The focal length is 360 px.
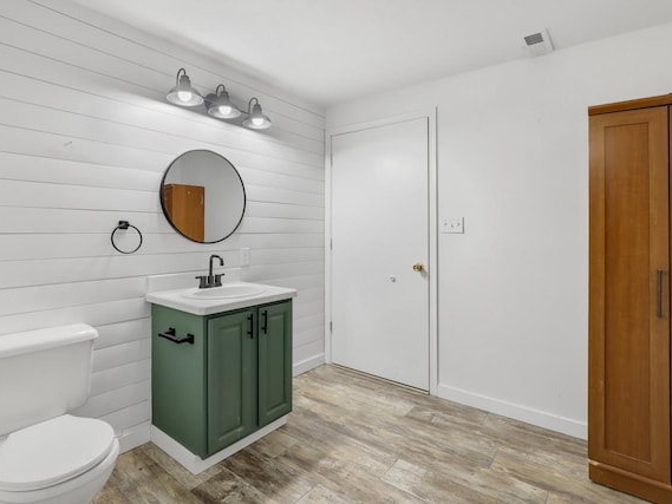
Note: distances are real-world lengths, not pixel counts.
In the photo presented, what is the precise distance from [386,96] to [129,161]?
6.75 ft

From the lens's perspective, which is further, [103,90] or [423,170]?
[423,170]

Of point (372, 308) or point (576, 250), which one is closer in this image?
point (576, 250)

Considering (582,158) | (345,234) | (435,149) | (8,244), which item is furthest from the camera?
(345,234)

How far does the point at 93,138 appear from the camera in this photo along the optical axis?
1966 mm

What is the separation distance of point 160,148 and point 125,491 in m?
1.88

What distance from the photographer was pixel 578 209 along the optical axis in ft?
7.39

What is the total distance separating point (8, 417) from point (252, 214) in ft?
5.83

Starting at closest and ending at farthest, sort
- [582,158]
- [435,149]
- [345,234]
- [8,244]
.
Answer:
[8,244]
[582,158]
[435,149]
[345,234]

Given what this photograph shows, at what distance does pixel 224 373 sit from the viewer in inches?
77.7

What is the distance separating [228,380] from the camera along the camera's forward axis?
199cm

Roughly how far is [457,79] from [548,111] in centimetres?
71

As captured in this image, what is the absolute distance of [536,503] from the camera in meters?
1.71

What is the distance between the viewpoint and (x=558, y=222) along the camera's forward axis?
2321mm

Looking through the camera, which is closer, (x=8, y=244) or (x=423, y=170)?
(x=8, y=244)

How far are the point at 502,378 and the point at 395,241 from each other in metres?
1.29

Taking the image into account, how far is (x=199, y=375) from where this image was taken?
6.20ft

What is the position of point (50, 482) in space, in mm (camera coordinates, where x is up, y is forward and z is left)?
(-781, 1227, 969)

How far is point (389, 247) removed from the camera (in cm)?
307

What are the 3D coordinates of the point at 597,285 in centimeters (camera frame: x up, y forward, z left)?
(-17, 181, -131)

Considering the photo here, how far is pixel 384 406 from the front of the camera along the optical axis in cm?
266

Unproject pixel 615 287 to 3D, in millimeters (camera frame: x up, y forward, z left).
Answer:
(-174, 1771, -1375)

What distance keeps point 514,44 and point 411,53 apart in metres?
0.63
